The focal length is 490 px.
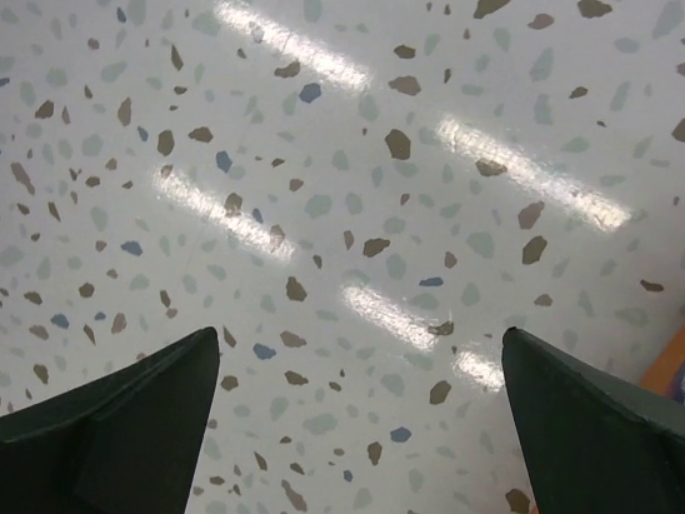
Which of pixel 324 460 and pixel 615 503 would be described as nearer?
pixel 615 503

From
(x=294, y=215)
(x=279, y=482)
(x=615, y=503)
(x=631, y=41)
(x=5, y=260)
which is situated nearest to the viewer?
(x=615, y=503)

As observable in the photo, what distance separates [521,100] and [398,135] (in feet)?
0.264

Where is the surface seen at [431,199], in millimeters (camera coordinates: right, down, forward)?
(60, -38, 330)

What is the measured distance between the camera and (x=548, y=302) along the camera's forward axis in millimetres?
318

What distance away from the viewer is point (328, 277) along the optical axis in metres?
0.358

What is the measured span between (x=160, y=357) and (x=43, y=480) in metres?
0.049

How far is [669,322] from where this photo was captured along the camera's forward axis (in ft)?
0.980

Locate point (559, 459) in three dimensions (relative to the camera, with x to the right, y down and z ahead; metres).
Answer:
(0.048, 0.045, 0.104)

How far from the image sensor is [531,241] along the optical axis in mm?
316

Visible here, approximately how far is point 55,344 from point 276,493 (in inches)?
9.18

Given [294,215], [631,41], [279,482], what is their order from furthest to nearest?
1. [279,482]
2. [294,215]
3. [631,41]

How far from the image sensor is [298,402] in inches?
14.89

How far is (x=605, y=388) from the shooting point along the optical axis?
0.306ft

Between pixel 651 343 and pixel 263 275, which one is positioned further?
pixel 263 275

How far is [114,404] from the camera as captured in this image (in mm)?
89

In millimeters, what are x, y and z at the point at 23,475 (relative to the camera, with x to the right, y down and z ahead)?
(-42, 29, 65)

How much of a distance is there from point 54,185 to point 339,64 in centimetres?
25.6

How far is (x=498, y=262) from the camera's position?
32.4cm

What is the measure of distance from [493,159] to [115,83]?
0.936 ft

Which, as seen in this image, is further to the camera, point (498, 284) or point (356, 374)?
point (356, 374)

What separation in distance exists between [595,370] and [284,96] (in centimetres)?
29.7

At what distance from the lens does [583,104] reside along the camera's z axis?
297 mm
